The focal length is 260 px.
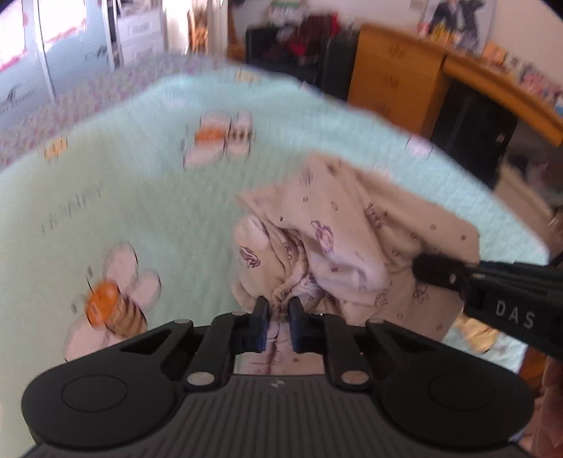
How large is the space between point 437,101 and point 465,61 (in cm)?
28.3

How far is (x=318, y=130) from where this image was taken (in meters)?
0.430

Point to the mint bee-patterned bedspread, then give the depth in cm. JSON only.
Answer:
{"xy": [158, 211], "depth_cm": 29.8}

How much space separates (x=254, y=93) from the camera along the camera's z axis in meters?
0.549

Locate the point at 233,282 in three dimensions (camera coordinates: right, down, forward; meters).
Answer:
(-0.041, 0.041, 0.242)

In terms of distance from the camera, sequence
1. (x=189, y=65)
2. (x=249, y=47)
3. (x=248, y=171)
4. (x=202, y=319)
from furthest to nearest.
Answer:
(x=249, y=47) > (x=189, y=65) > (x=248, y=171) > (x=202, y=319)

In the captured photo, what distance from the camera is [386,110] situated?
1.013m

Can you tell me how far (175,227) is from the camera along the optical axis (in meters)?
0.283

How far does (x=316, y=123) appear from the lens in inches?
17.64

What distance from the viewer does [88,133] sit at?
1.505 ft

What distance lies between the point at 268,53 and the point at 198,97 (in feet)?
3.503

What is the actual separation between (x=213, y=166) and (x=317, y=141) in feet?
0.572

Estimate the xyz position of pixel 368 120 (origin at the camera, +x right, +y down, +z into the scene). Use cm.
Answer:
(18.3, -23.4, 46.1)

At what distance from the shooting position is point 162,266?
24.9 centimetres

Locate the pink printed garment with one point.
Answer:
(351, 246)

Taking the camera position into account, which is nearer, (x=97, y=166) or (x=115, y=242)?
(x=115, y=242)

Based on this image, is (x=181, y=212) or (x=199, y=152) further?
(x=199, y=152)

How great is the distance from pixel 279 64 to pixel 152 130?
109.2cm

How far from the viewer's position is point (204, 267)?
9.87 inches
